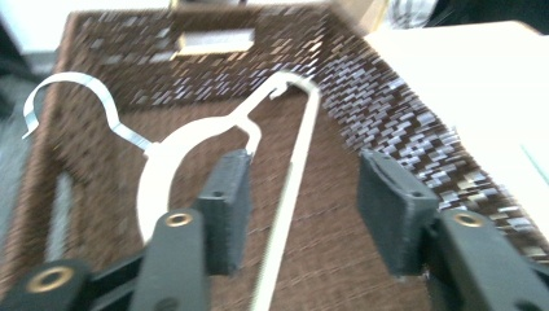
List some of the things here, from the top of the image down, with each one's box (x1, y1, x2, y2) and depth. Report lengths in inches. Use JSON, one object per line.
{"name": "brown woven basket", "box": [0, 5, 515, 310], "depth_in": 9.9}
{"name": "white plastic hanger", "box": [23, 71, 320, 311], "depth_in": 8.3}

